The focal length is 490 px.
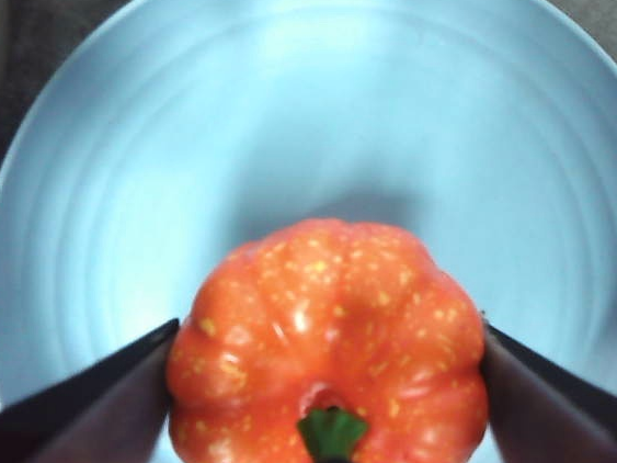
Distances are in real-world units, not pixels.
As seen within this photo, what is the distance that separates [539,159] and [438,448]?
100 mm

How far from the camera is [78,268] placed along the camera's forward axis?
0.526 feet

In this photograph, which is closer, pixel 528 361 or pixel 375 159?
pixel 528 361

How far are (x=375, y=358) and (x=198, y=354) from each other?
0.037 m

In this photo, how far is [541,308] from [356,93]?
93mm

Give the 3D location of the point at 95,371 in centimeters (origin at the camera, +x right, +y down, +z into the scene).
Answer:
(-4.2, 2.8, 9.9)

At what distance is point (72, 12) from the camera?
0.550ft

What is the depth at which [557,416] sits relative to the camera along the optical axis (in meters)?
0.090

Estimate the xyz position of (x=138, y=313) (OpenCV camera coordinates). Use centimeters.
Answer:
(-5.6, 2.7, 16.5)

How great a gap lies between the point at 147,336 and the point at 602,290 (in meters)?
0.137

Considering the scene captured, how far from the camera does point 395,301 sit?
0.107 meters

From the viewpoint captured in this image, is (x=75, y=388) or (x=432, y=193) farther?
(x=432, y=193)

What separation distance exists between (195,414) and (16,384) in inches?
2.91

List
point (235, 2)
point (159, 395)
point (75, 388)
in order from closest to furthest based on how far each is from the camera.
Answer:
point (75, 388) < point (159, 395) < point (235, 2)

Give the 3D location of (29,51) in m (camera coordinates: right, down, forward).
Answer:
(-0.092, -0.059, 0.167)

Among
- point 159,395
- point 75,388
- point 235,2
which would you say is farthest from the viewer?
point 235,2

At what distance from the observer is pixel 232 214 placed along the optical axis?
0.164 metres

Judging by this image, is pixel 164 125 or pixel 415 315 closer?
pixel 415 315

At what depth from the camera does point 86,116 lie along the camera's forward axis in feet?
0.487

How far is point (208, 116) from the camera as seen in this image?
16.2 centimetres

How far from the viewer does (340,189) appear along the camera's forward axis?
163mm

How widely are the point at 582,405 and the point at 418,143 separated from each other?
0.097 meters

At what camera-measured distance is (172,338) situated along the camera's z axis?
0.386ft
